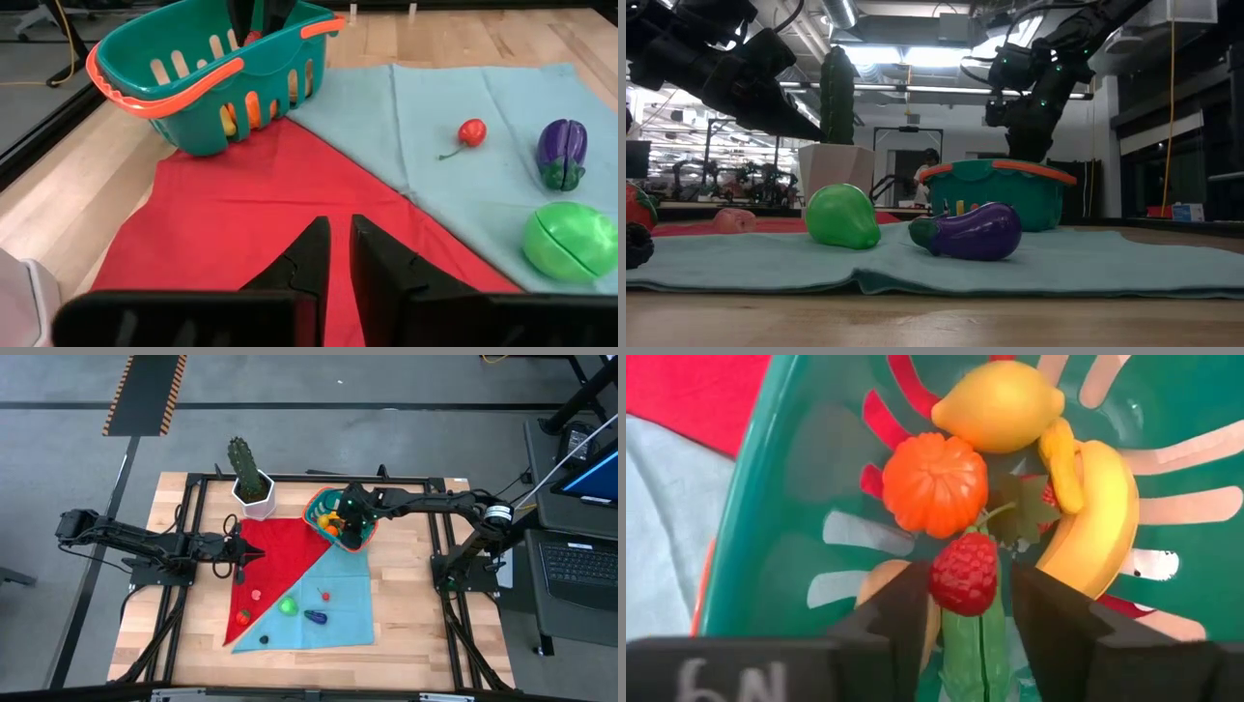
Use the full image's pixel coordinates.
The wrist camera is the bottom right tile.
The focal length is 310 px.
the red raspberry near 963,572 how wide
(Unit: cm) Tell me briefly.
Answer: roughly 2.1 cm
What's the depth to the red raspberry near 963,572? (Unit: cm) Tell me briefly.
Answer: It's 9.8 cm away.
